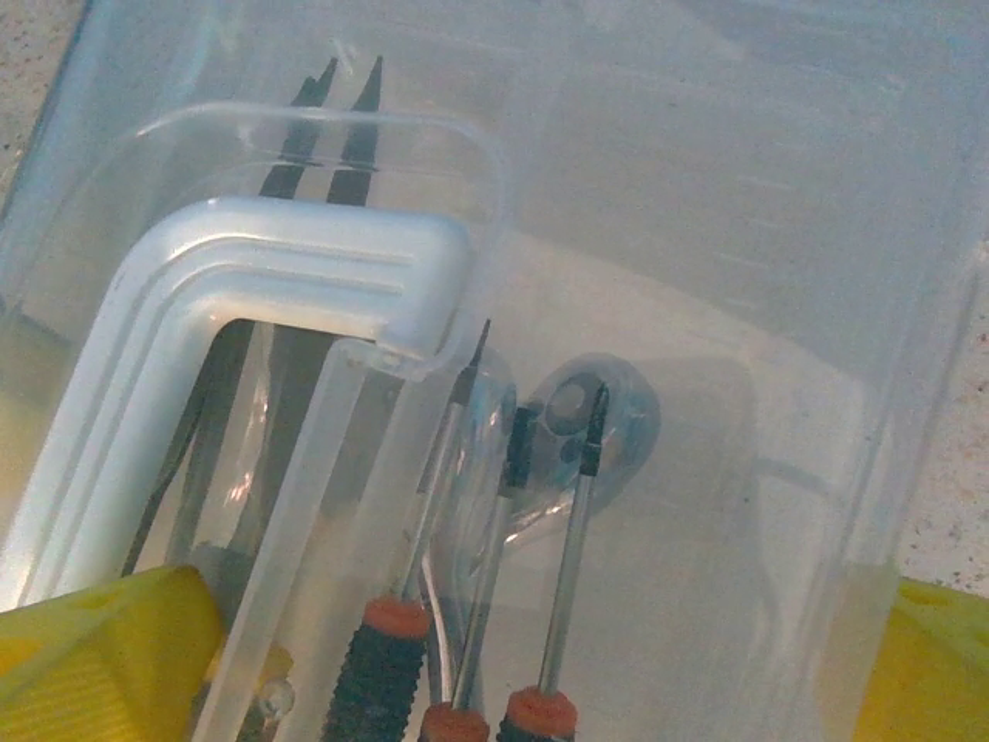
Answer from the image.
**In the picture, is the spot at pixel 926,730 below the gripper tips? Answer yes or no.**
Yes

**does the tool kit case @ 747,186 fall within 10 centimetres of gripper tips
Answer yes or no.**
No

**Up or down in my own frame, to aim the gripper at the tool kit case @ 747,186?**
Up

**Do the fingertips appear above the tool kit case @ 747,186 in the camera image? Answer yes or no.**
No

